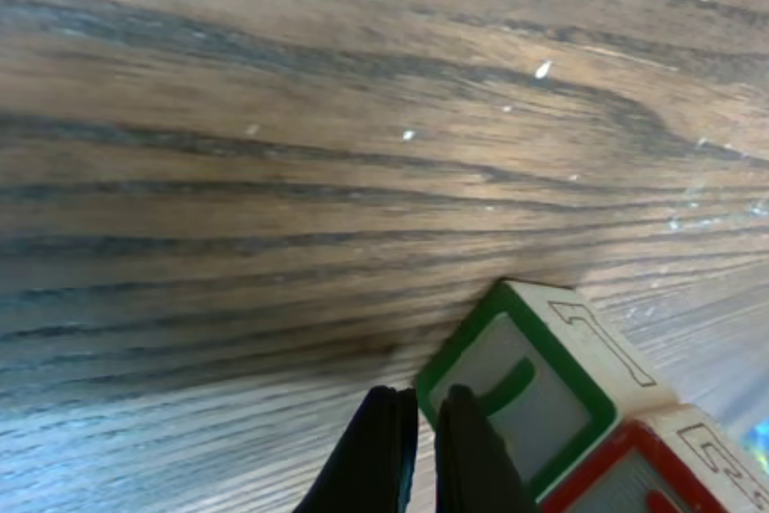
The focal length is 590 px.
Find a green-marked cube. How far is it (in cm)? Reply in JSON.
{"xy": [557, 377], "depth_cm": 9.2}
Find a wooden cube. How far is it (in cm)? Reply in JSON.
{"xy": [669, 479], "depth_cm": 8.0}
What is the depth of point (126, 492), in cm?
8.4
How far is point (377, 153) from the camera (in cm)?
6.6
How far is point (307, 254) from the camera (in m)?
0.071
